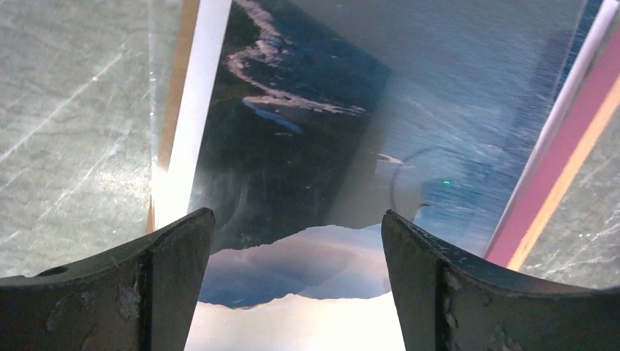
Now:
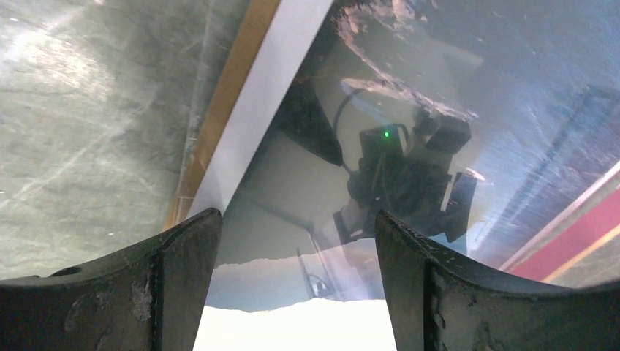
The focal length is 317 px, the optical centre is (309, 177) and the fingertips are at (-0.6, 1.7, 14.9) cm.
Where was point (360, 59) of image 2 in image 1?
[250, 83]
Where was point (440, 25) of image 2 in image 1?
[298, 53]
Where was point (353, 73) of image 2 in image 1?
[249, 93]
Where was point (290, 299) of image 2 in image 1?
[265, 294]
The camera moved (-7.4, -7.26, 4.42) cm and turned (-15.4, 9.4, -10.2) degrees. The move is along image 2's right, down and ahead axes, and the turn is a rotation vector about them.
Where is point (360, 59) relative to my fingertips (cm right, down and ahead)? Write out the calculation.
Same point in image 1: (250, 83)
Lens distortion: small
Corrected for the turn = (250, 83) rotated by (15.4, -9.4, 10.2) degrees = (211, -44)
Parallax in x = 211 − 360 = -149 px
Pixels from centre = 211 − 309 = -98 px
Depth = (focal length × move right − pixels from centre × move ahead) ÷ parallax = (317 × (-7.4) − (-98) × 4.42) ÷ (-149) = (-2345.8 − (-433.16)) ÷ (-149) = -1912.64 ÷ (-149) = 12.8 cm
Right of the camera = (x − centre x) × depth ÷ focal length = (360 − 309) × 12.8 ÷ 317 = 2.1 cm
Down from the camera = (y − centre y) × depth ÷ focal length = (59 − 177) × 12.8 ÷ 317 = -4.8 cm
Offset = (right, down, depth) − fingertips = (2.1, -4.8, 12.8) − (-0.6, 1.7, 14.9) = (2.7, -6.5, -2.1) cm
Would closing now pinch that exact spot? no
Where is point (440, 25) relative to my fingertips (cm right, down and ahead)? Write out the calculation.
Same point in image 1: (298, 53)
Lens distortion: small
Corrected for the turn = (298, 53) rotated by (15.4, -9.4, 10.2) degrees = (274, -68)
Parallax in x = 274 − 440 = -166 px
Pixels from centre = 274 − 309 = -35 px
Depth = (focal length × move right − pixels from centre × move ahead) ÷ parallax = (317 × (-7.4) − (-35) × 4.42) ÷ (-166) = (-2345.8 − (-154.7)) ÷ (-166) = -2191.1 ÷ (-166) = 13.2 cm
Right of the camera ≈ 5.6 cm
Down from the camera ≈ -6.5 cm
Offset = (right, down, depth) − fingertips = (5.6, -6.5, 13.2) − (-0.6, 1.7, 14.9) = (6.2, -8.2, -1.7) cm
Would closing now pinch that exact spot? no
